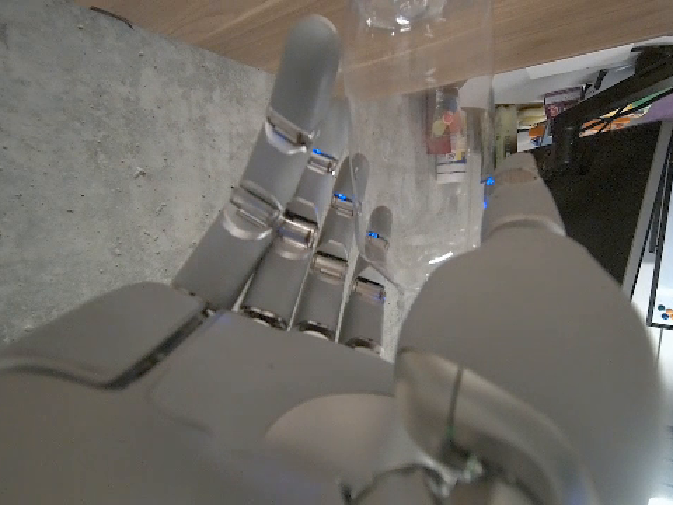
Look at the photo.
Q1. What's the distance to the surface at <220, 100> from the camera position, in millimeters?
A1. approx. 431 mm

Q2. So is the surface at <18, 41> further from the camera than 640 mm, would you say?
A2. no

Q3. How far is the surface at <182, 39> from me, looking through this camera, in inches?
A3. approx. 14.8 in

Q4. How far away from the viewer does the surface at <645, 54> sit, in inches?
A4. approx. 20.6 in

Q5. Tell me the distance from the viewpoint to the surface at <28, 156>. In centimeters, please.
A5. approx. 29.9 cm

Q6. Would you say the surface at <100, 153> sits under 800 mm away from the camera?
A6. yes

